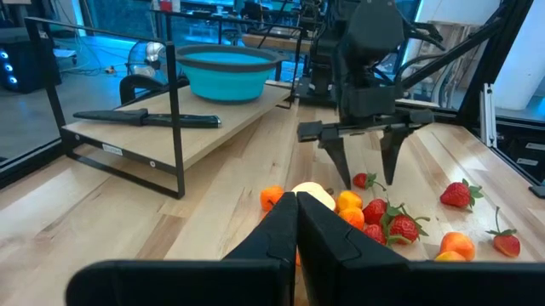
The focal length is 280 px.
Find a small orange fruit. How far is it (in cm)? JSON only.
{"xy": [271, 194], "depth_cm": 32.7}
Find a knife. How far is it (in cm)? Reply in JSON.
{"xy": [137, 117], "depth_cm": 40.3}
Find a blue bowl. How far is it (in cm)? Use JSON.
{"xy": [227, 70], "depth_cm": 46.0}
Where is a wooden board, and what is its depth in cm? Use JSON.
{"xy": [146, 140], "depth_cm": 37.0}
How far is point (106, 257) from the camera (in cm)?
26.2
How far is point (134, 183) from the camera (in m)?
0.364
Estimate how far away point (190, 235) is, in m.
0.295
